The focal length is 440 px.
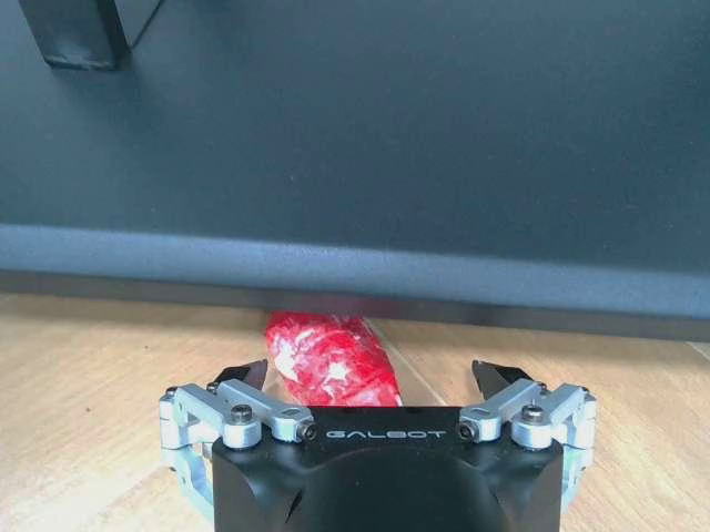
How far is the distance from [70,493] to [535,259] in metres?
0.220

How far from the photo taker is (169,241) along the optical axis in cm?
17.4

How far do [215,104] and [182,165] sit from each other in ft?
0.128

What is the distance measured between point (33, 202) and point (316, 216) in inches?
4.32

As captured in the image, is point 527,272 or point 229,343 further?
point 229,343

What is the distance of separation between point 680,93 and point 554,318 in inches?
5.76

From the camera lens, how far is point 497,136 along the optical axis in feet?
0.640

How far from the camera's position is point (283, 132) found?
0.188 m

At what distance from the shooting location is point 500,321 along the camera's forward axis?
0.176 meters

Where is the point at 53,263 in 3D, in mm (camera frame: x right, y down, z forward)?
(-120, -3, 174)

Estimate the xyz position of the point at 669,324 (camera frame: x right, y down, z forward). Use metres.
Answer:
(0.129, 0.022, 0.174)

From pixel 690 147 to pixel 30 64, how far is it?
313 mm

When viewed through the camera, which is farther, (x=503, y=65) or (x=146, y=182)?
(x=503, y=65)

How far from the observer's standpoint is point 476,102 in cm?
20.7

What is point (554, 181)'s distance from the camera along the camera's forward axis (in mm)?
182

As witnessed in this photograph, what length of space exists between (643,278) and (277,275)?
144mm

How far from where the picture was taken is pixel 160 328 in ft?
0.764

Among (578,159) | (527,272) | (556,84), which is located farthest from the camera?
(556,84)

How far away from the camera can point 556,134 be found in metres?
0.198

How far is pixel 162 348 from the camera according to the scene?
0.226 metres

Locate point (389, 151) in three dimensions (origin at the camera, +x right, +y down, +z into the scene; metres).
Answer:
(0.017, -0.051, 0.186)

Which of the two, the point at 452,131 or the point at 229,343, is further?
the point at 229,343

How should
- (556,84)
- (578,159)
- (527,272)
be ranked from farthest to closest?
(556,84), (578,159), (527,272)
